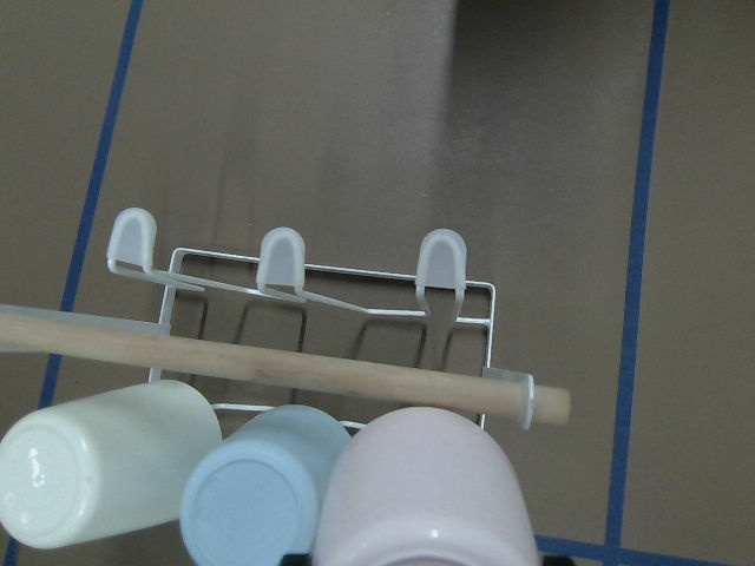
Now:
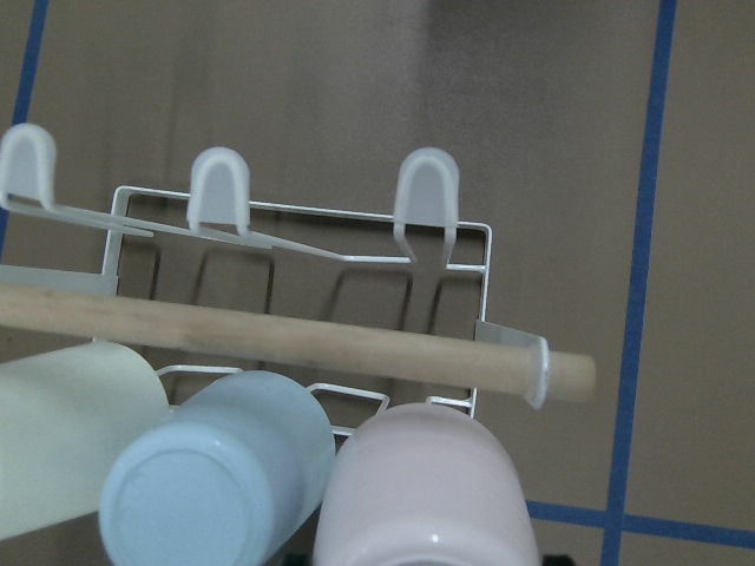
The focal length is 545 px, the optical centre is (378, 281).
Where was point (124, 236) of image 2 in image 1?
[178, 290]
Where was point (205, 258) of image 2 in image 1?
[247, 309]
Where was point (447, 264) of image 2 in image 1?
[457, 317]
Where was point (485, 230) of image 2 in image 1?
[490, 288]
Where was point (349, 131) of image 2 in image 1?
[376, 204]
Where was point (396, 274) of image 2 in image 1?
[412, 324]
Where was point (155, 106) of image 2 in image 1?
[211, 181]
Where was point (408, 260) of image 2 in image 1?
[423, 313]
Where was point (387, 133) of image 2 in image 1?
[408, 206]
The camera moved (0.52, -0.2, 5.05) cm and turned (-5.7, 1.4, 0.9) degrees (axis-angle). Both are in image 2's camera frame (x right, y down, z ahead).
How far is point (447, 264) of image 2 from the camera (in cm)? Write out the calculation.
Match in image 1: (457, 317)
Lens distortion: small
With the camera's turn undone = (457, 317) rotated by (5.7, -1.4, -0.9) degrees = (443, 262)
Disparity in x = 443 − 447 = -4 px, too small to triangulate
Depth by eye ≈ 33.1 cm
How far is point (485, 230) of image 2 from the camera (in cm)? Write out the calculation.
Match in image 1: (490, 288)
Lens distortion: small
With the camera's turn undone = (490, 288) rotated by (5.7, -1.4, -0.9) degrees = (476, 232)
Disparity in x = 476 − 485 = -9 px, too small to triangulate
Depth by eye ≈ 33.0 cm
